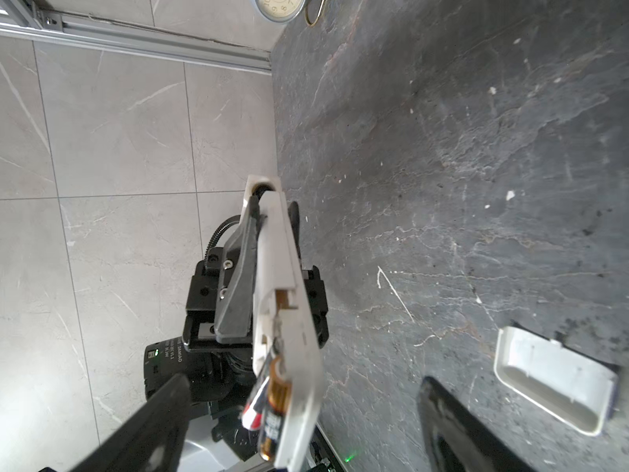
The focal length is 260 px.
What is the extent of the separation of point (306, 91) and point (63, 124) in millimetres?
472

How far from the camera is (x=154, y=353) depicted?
0.22 meters

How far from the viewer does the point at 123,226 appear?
1.801 feet

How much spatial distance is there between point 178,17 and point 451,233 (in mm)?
602

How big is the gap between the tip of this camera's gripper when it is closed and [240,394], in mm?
181

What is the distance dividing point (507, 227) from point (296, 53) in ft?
1.41

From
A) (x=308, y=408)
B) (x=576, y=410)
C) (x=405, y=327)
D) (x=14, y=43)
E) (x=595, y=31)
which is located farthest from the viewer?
(x=14, y=43)

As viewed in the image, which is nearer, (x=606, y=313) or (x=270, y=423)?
(x=270, y=423)

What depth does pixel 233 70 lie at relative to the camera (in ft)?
2.04

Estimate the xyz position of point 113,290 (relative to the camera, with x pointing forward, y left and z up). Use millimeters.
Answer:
(552, 433, -110)

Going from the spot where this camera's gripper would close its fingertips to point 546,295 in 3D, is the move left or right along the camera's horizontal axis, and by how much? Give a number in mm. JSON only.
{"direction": "right", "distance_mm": 152}

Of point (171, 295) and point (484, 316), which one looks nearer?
point (484, 316)

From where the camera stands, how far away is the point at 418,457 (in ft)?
0.94

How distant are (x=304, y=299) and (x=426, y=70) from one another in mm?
234

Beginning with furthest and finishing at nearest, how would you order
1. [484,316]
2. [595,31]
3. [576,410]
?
[484,316] → [576,410] → [595,31]

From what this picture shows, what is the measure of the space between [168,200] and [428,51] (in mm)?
559

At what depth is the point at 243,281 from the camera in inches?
5.77

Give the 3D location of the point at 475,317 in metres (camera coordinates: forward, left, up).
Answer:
(0.216, -0.129, -0.061)

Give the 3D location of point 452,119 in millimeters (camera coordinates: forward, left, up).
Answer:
(218, -111, 88)

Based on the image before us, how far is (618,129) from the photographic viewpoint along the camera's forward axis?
0.14 m

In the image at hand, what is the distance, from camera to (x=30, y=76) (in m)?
0.46

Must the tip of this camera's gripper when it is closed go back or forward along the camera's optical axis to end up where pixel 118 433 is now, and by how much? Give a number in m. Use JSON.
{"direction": "back", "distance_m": 0.035}

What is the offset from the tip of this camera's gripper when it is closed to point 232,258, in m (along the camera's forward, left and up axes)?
(0.086, 0.053, 0.036)

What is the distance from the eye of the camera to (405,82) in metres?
0.26

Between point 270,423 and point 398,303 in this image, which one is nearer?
point 270,423

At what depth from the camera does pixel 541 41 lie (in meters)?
0.16

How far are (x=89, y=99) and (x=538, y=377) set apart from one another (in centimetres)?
75.7
